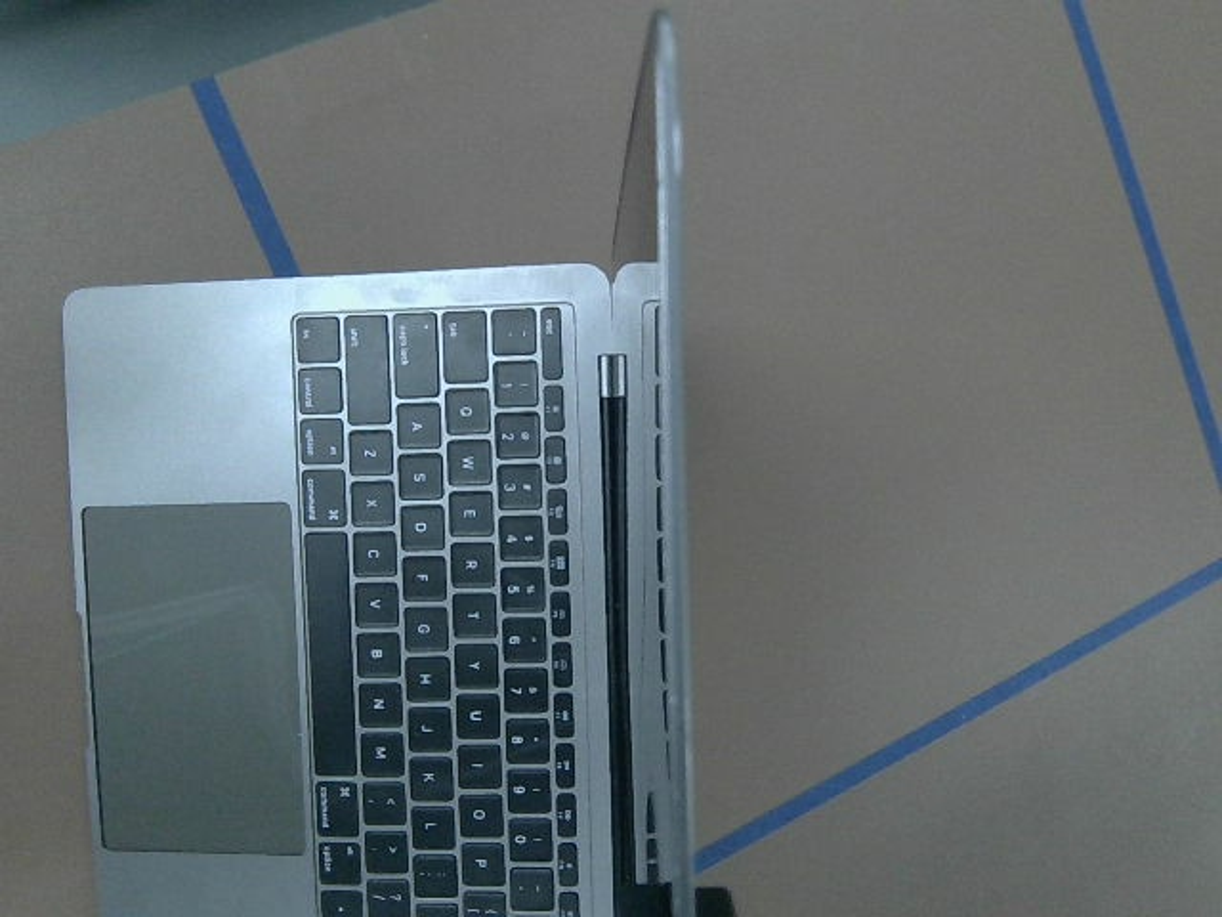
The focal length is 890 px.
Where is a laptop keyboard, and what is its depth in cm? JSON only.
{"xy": [434, 453], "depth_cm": 33.3}
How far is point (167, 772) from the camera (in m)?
0.33
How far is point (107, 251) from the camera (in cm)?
34.6
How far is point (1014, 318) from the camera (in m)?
0.45
